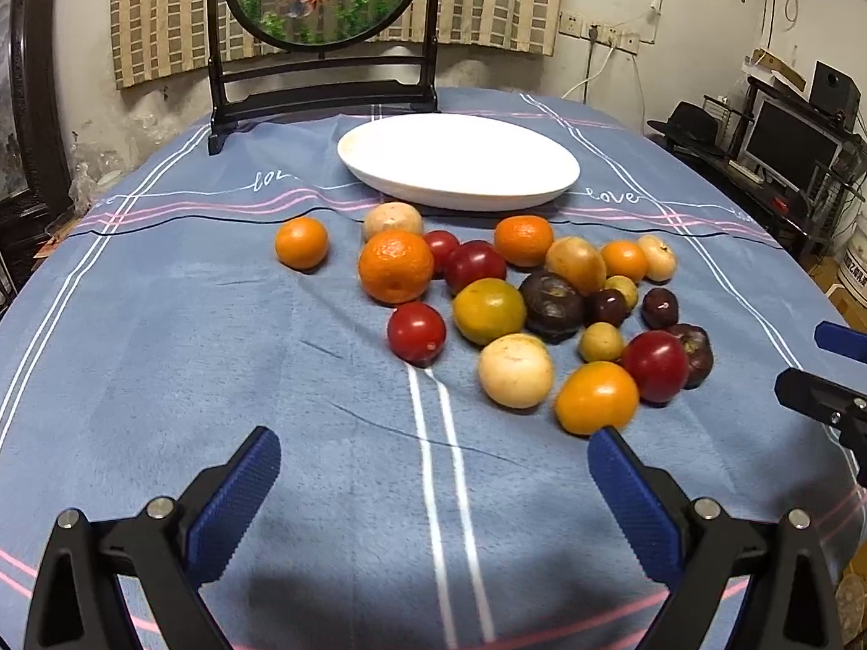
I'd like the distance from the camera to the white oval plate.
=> around 0.403 m
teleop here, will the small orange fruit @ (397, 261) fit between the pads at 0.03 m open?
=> no
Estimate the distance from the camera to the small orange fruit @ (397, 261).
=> around 0.217 m
